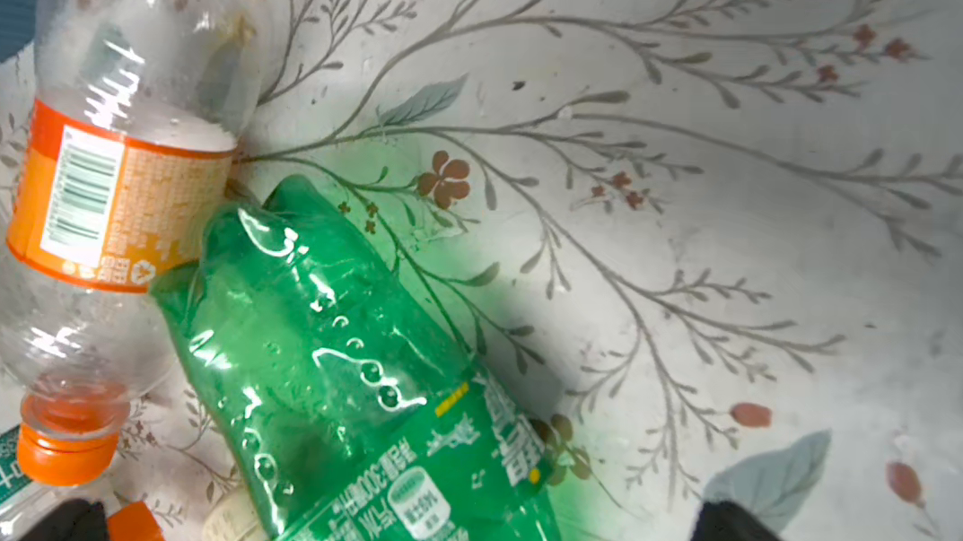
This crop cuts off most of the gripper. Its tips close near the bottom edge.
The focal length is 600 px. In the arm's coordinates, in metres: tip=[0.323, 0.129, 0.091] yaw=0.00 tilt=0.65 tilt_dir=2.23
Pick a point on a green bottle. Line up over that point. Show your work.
Green bottle: at (387, 451)
Spot straight below the gripper: (491, 424)
Gap right in the image ~ -0.023 m
Gap up in the image ~ -0.006 m
Image right, in the arm's axes = (cos(yaw), sin(yaw)) = (cos(0.00), sin(0.00)) = (1.000, 0.000)
Image up, in the arm's axes = (-sin(yaw), cos(yaw)) = (0.000, 1.000)
Move = gap right * image right + gap up * image up = -0.023 * (1.000, 0.000) + (-0.006) * (0.000, 1.000) = (-0.023, -0.006) m
New position = tip + move = (0.323, 0.129) + (-0.023, -0.006) = (0.300, 0.123) m
Distance to move = sqrt((-0.023)**2 + (-0.006)**2) = 0.024 m
Lined up before the move (within 0.02 m)? 0.024 >= 0.02, so no
